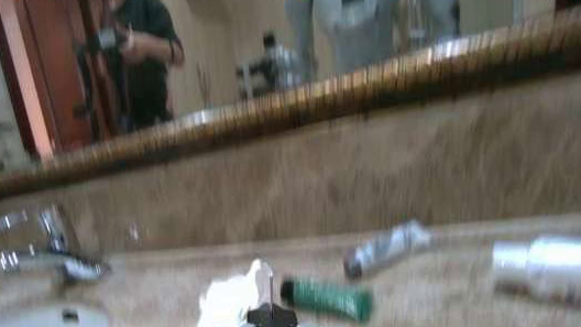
[INFO] longest extent of the dark green tube near (328, 297): 101 millimeters
[INFO] the small white tube near (385, 248) distance to camera: 443 millimeters
[INFO] Euclidean the small white tube near (385, 248)–the dark green tube near (328, 297): 104 millimeters
[INFO] measured depth of the larger white tube near (547, 266): 316 millimeters
